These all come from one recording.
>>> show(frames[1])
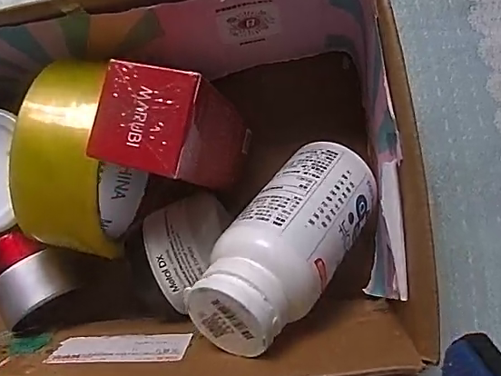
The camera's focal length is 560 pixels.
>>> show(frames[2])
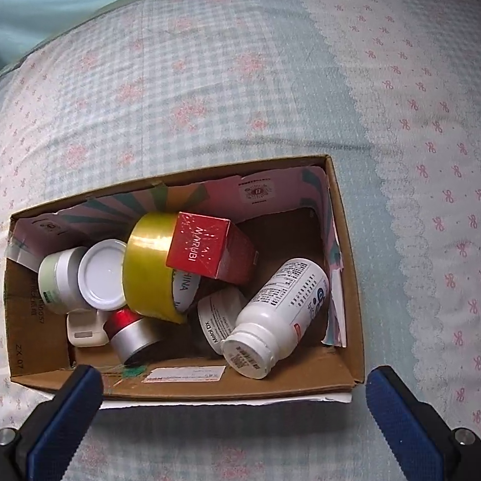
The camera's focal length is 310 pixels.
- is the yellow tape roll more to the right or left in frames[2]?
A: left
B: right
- A: left
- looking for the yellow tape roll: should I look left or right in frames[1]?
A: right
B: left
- B: left
